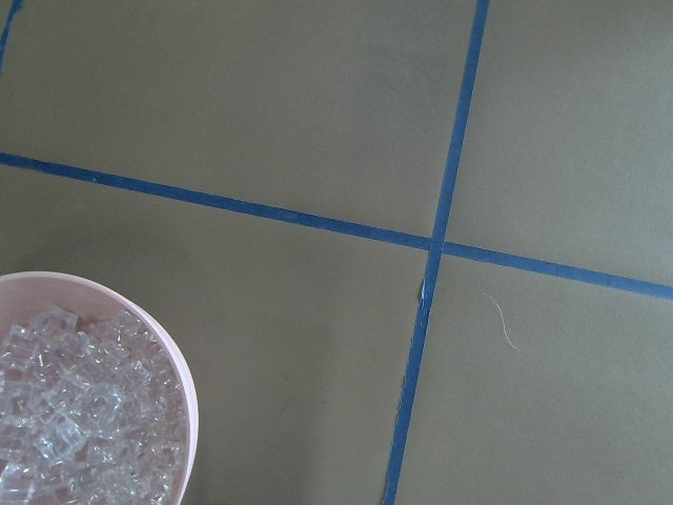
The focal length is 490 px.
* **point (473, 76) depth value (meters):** 0.409
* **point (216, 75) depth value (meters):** 0.415
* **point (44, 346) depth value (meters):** 0.351
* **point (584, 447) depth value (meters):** 0.371
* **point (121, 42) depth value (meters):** 0.421
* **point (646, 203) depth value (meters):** 0.392
